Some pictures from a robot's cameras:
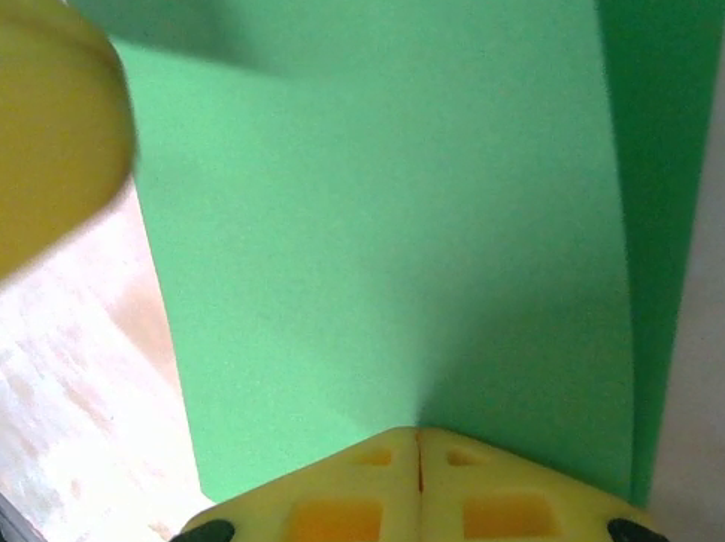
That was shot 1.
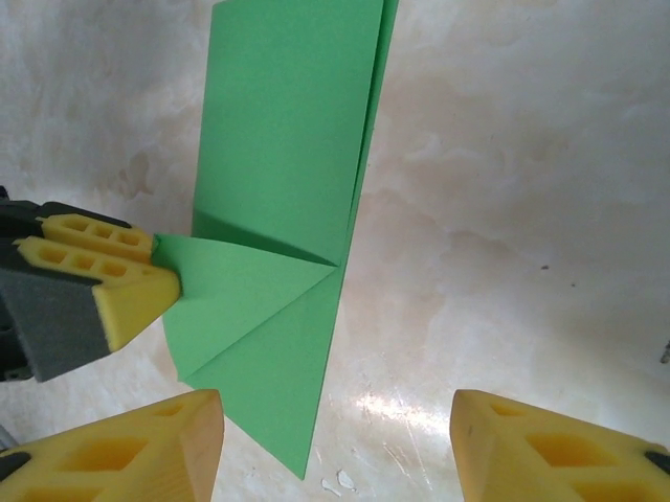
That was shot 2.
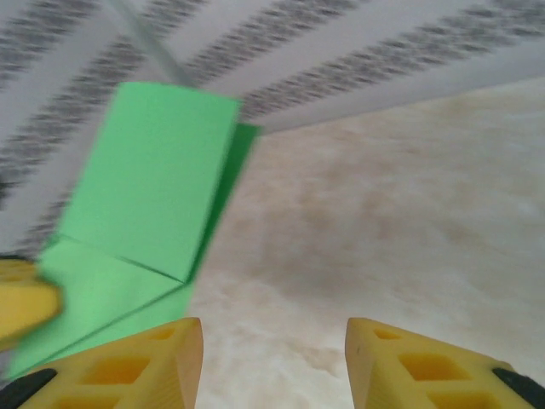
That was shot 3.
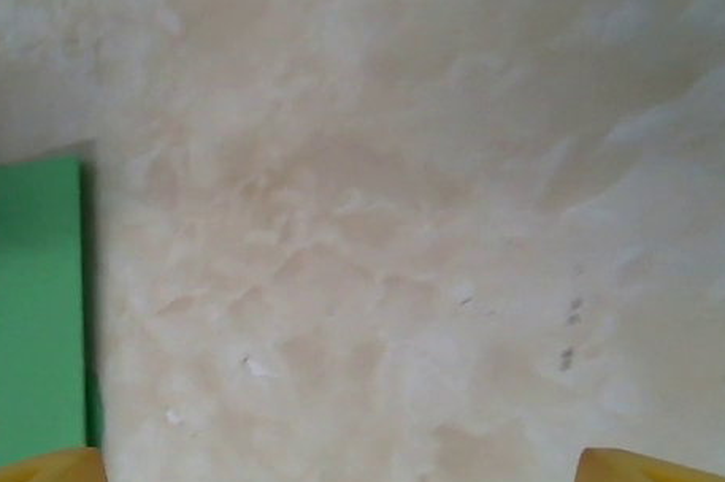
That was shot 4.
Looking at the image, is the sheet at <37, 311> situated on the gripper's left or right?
left
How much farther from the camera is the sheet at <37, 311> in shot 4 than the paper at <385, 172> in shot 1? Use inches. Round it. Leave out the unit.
9
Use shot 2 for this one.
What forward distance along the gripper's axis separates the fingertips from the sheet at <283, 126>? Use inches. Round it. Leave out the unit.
4
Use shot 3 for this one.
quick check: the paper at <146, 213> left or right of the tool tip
left
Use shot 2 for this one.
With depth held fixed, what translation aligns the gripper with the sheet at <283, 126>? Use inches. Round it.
left by 1 / up by 2
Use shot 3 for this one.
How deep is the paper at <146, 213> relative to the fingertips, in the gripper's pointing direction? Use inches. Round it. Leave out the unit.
4
